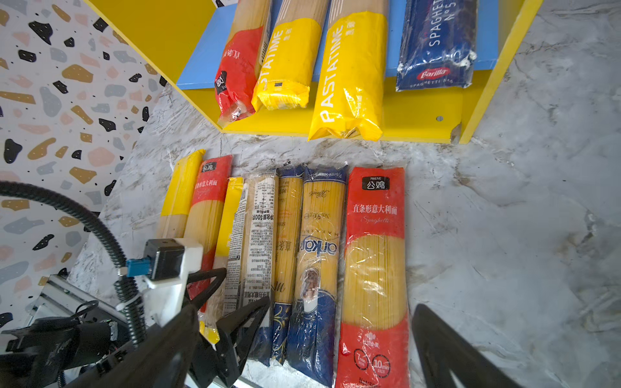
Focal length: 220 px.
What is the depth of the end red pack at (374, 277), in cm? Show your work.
Real size ≈ 8.0 cm
Edge pixels: (344, 277), (405, 277)
Apparent size = 405 - 344 = 61 px
Distance from the camera = focal length · real size / apparent size = 220 · 8.0 / 61 = 28.9 cm
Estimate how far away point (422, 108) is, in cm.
37.0
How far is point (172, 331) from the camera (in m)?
0.077
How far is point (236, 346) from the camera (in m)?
0.246
